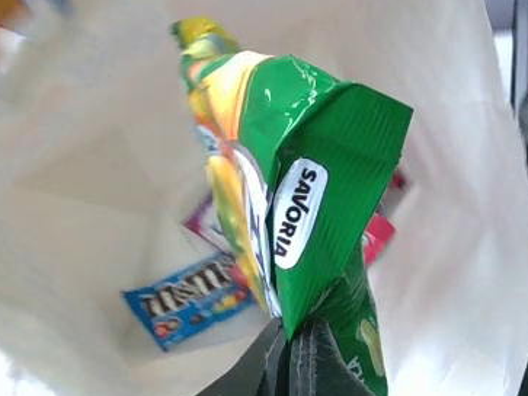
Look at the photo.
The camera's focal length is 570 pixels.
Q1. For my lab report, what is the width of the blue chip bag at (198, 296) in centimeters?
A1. approx. 5.1 cm

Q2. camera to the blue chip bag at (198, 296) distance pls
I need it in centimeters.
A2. approx. 46.5 cm

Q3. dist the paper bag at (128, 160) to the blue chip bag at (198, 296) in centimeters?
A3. approx. 12.0 cm

